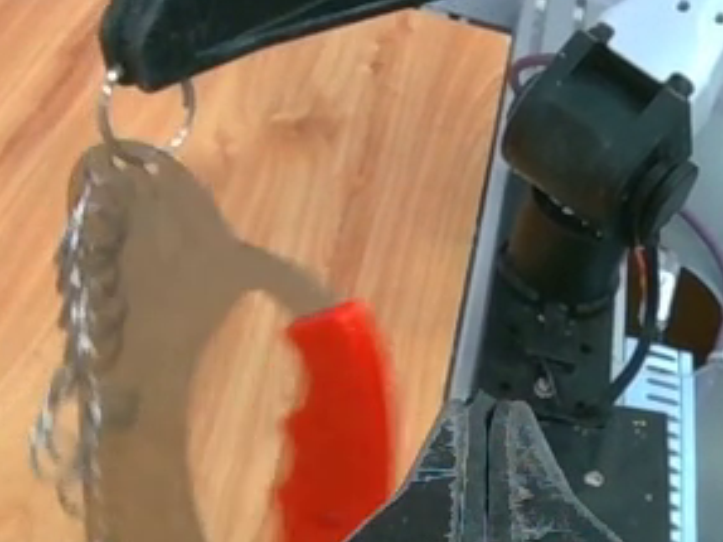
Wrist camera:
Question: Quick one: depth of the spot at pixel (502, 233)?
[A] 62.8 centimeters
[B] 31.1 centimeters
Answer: A

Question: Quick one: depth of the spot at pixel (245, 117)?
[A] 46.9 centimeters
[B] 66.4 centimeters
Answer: B

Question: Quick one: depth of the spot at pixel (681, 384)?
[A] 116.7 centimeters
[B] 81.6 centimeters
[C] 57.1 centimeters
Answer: C

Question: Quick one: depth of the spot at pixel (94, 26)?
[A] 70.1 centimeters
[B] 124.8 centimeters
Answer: A

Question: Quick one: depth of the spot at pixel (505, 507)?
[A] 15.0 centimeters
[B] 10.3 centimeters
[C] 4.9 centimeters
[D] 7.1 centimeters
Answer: B

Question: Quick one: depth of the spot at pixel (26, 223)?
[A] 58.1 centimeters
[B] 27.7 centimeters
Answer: A

